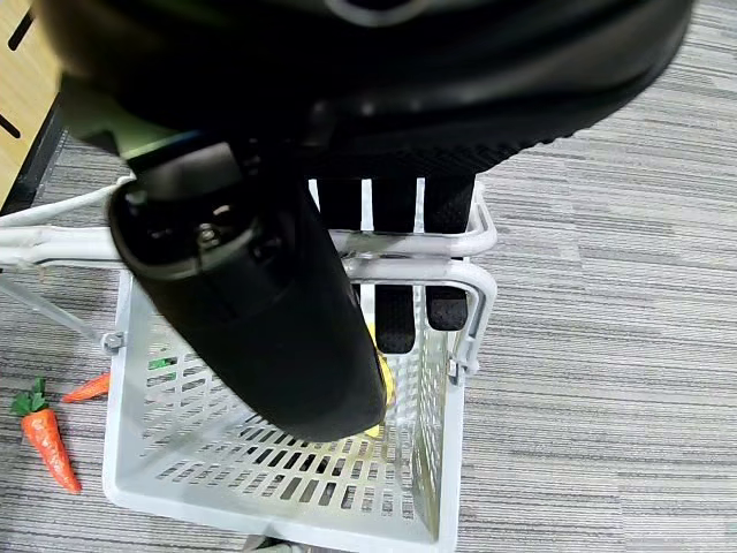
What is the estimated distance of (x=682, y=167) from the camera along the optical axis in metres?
0.872

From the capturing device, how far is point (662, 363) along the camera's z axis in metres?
0.685

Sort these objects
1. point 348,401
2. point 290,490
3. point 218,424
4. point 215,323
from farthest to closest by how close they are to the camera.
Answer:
point 218,424
point 290,490
point 348,401
point 215,323

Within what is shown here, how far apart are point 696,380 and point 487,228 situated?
84.5cm

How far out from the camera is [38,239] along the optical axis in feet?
0.537

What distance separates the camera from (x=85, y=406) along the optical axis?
1.896ft

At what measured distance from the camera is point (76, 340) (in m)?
0.615

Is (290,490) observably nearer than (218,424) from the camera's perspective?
Yes

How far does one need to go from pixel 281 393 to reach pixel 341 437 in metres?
0.047

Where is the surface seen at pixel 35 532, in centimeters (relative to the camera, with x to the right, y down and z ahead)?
(-50.5, 37.3, 50.6)

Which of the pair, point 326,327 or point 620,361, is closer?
point 326,327

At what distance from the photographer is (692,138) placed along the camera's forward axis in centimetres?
91.1

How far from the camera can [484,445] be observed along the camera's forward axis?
606 millimetres

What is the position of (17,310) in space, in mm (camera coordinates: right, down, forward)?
(-638, 43, 622)

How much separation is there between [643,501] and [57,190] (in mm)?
1259

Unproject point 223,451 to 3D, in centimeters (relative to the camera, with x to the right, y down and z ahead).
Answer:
(-13.7, 15.6, 32.7)

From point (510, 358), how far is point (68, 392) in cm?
79.0

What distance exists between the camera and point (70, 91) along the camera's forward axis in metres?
0.046

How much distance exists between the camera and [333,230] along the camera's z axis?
4.72 inches

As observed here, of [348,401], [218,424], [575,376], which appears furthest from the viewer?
[575,376]

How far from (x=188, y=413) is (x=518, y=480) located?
1.793ft

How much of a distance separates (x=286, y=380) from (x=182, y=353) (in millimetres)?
283

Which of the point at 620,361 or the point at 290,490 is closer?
the point at 290,490
